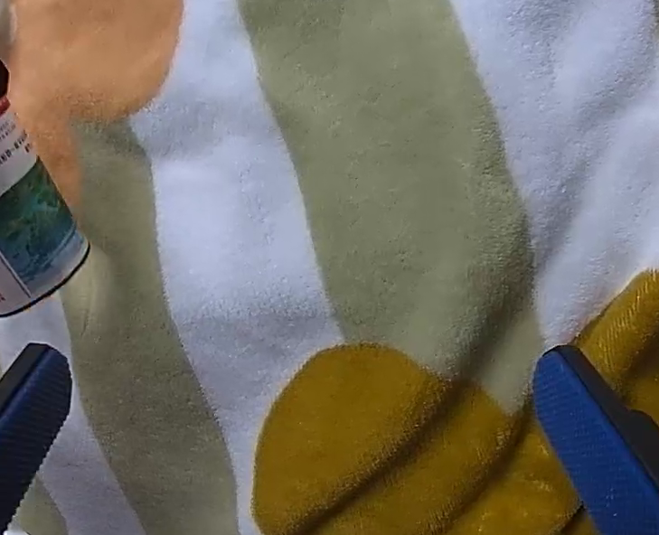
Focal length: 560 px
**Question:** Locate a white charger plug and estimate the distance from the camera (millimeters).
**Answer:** white charger plug not visible

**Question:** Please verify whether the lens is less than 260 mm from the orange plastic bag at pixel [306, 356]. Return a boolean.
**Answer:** not in frame

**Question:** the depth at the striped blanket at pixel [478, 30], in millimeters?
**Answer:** 158

